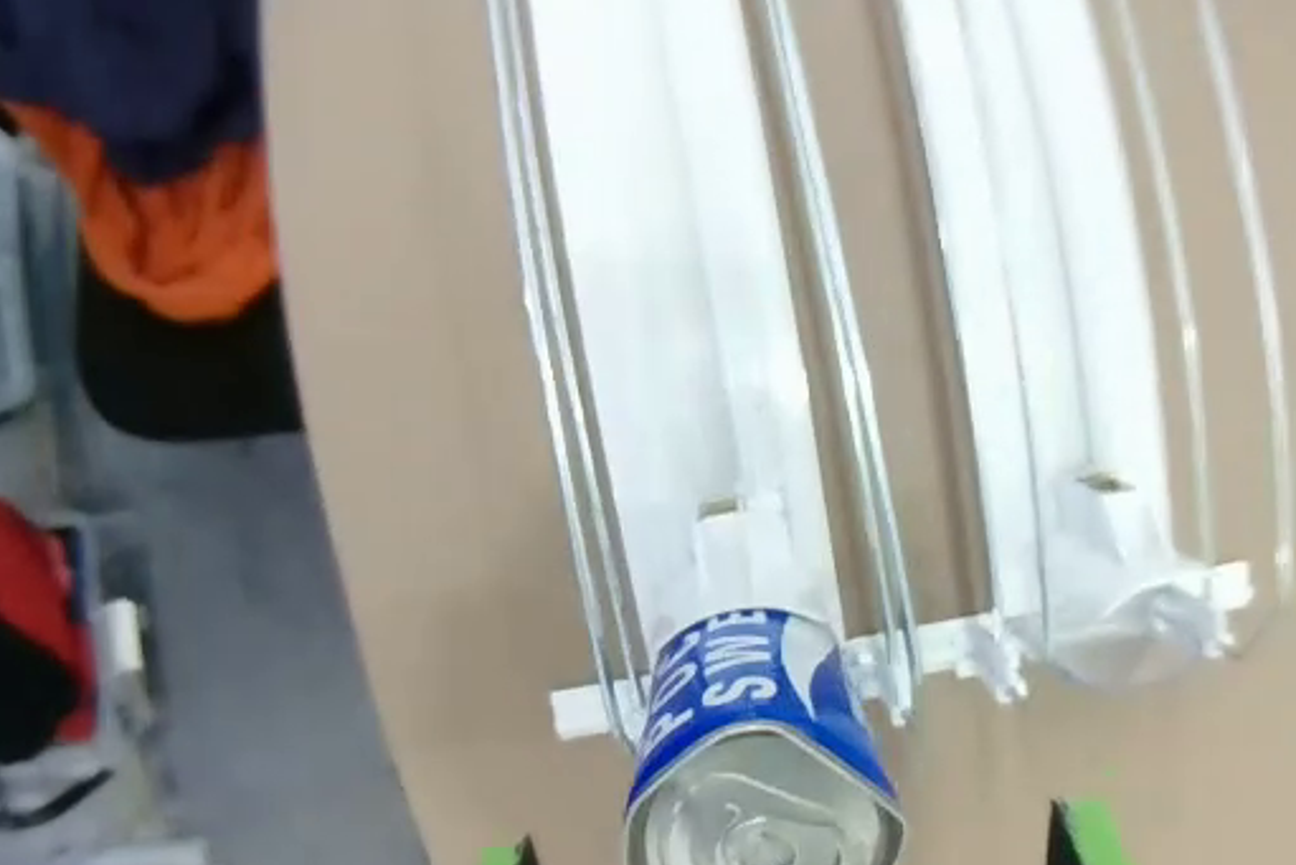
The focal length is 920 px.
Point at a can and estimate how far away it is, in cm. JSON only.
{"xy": [764, 820], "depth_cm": 16.2}
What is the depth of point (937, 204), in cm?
27.0
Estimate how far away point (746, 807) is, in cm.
16.2
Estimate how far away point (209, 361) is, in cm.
73.0
